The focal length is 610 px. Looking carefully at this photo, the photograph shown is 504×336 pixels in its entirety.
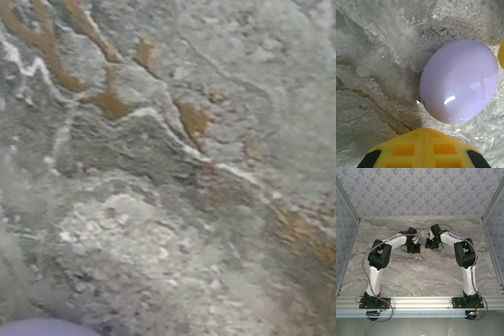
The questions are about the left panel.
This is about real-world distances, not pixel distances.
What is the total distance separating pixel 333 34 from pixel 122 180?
0.04 meters

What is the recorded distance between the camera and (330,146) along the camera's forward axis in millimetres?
83

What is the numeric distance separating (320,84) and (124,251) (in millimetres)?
44

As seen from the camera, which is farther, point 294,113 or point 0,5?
point 0,5

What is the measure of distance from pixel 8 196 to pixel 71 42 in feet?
0.11

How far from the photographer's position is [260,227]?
0.09m

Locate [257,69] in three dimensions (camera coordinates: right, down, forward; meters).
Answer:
(0.013, -0.014, 0.088)

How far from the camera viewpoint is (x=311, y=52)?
83 mm

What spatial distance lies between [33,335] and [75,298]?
0.01 meters

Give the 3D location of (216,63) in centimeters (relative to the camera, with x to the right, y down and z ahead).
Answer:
(0.7, -1.5, 9.1)

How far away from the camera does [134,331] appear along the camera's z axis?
0.11 m

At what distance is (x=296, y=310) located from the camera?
0.09 m

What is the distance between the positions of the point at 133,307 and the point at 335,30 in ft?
0.19

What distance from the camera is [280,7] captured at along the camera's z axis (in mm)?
84

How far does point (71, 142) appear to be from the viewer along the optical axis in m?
0.11

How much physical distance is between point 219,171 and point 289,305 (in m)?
0.02

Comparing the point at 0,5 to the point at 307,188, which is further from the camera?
the point at 0,5

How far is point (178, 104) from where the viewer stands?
9.5cm

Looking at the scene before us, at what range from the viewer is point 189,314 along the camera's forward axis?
0.10 meters

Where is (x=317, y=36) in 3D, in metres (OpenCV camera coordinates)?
(0.020, -0.017, 0.082)
